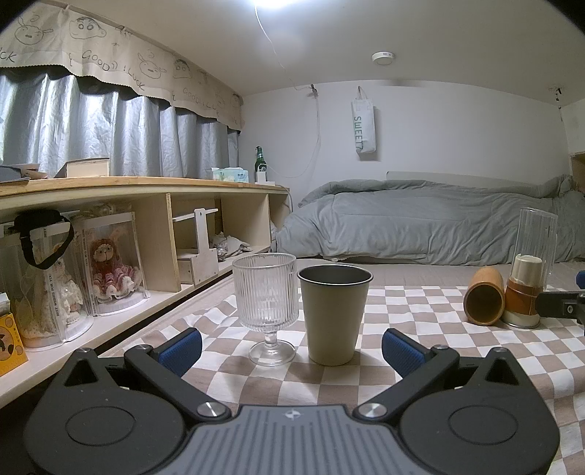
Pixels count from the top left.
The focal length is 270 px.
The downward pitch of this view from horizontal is 8 degrees.
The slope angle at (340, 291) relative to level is 82 degrees.
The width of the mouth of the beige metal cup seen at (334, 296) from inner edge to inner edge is 7.2 centimetres.
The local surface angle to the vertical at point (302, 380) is 90 degrees.
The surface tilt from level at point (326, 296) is 83 degrees.
